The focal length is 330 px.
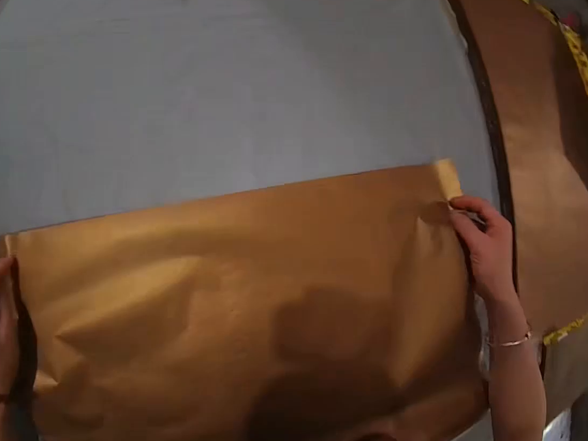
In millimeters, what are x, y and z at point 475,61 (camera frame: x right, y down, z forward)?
(278, -237, 403)

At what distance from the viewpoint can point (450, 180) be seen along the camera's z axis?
1.136 feet

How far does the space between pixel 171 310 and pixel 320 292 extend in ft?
0.442

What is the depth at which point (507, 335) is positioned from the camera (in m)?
0.295

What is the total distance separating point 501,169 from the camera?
1.267ft

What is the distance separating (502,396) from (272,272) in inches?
11.88

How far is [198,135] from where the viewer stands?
295mm

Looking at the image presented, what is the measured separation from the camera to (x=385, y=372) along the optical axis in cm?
30.4

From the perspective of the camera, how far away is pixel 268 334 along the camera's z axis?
283 mm

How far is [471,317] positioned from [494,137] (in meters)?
0.246

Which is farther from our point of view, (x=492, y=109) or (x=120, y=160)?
(x=492, y=109)

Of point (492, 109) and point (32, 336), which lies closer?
point (32, 336)

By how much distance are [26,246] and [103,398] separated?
0.157 meters

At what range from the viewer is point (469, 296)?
0.336 m

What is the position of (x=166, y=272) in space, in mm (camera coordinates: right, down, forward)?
(-108, 45, 264)

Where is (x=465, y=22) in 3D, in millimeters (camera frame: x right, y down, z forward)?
(286, -319, 415)

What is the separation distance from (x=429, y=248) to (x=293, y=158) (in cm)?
17.4

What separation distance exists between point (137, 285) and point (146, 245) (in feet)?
0.117

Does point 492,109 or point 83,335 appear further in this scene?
point 492,109

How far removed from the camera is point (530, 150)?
1.288 ft

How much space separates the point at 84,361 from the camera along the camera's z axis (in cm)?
23.3
